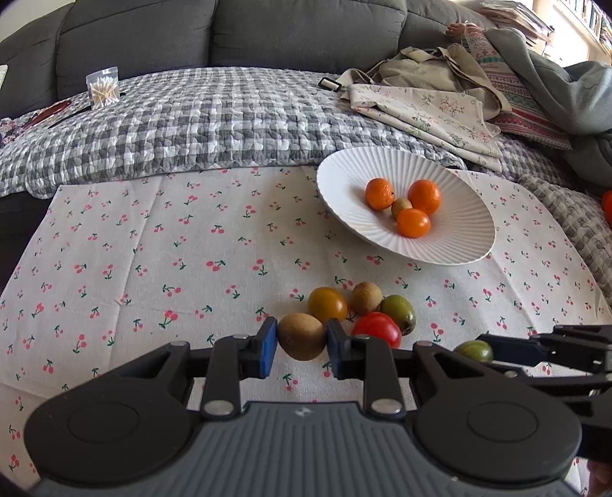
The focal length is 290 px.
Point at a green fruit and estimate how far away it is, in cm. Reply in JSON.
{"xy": [399, 313], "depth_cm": 21.3}
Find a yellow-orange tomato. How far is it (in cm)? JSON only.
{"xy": [327, 303], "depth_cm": 21.3}
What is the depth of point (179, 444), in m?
0.045
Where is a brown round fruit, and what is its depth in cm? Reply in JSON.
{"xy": [301, 333], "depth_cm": 13.4}
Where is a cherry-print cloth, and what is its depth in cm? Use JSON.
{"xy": [191, 249], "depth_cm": 26.8}
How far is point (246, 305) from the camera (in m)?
0.232
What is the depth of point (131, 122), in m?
0.335
